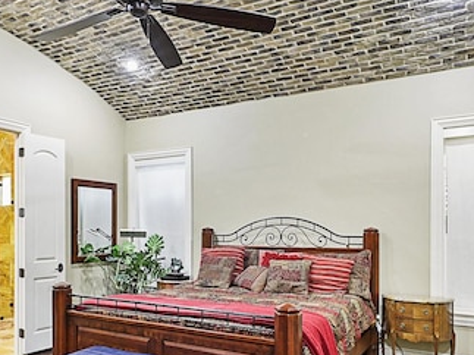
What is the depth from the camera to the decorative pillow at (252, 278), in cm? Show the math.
Opposite edges: (235, 278), (264, 286)
Actual span across the line of sight: about 30.4 cm
Span in the image = sqrt((264 - 235)^2 + (286 - 278)^2) = 30 px
Focal length: about 470 px
Depth = focal length * actual span / span in the image = 470 * 30.4 / 30 = 476.3 cm
